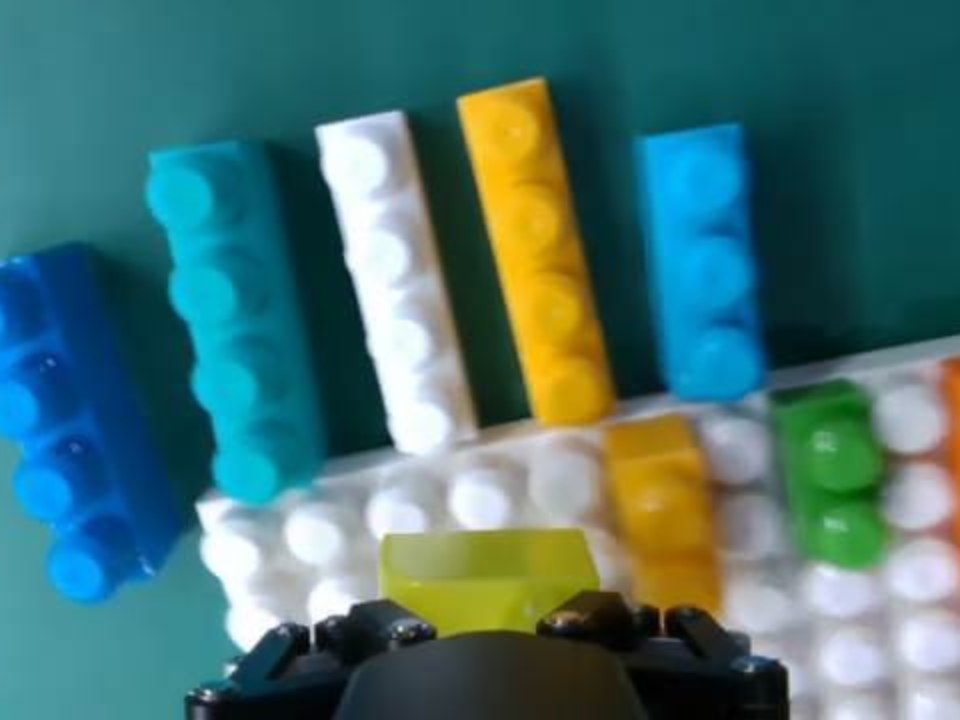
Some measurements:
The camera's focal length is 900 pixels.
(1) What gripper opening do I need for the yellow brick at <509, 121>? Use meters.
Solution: 0.032 m.
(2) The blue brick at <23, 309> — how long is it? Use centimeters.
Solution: 12.0 cm.
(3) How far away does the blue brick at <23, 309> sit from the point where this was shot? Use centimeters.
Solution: 31.2 cm.
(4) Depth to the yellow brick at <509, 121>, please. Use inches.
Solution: 12.1 in.
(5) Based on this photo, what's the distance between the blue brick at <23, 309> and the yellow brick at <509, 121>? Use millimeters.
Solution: 179 mm.
